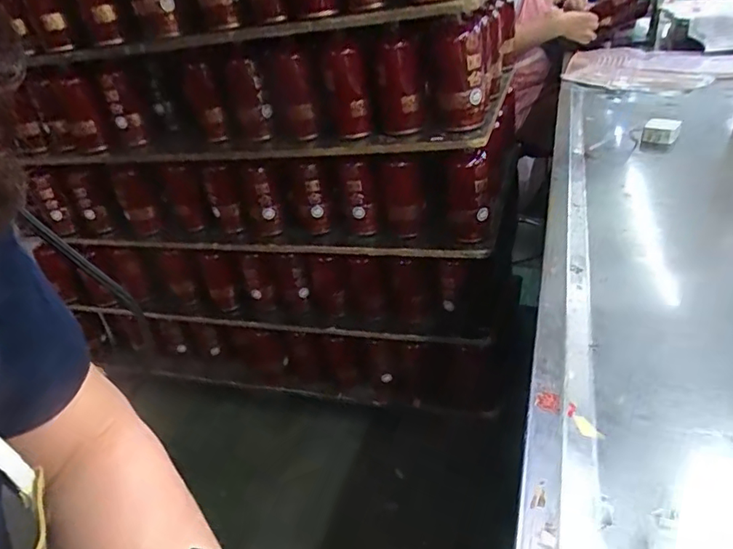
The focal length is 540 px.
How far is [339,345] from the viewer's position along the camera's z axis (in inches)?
49.21

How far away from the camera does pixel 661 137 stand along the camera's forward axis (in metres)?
0.867

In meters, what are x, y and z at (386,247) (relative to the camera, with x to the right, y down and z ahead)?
(0.039, -0.052, 1.046)

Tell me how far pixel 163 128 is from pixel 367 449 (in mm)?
882

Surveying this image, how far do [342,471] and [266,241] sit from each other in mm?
585

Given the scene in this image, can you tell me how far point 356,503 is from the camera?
1.280 meters

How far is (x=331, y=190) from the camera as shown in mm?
1046

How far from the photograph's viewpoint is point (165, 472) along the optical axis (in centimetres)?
32.7

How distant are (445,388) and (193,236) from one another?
2.188 feet

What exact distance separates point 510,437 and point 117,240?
1.026m

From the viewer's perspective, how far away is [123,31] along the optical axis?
1018mm

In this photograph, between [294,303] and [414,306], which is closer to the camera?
[414,306]

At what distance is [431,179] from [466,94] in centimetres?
16.2

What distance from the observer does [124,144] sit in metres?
1.175

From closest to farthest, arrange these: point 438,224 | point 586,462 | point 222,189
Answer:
1. point 586,462
2. point 438,224
3. point 222,189

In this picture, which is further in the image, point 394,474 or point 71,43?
point 394,474

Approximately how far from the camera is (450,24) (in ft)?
2.635

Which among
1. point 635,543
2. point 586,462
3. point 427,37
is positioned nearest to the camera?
point 635,543

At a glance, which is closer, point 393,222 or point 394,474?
point 393,222

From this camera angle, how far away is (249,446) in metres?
1.341

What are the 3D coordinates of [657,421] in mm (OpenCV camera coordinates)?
(198, 100, 366)

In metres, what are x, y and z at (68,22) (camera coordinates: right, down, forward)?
(-0.592, -0.501, 1.065)

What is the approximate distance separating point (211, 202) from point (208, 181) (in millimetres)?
50
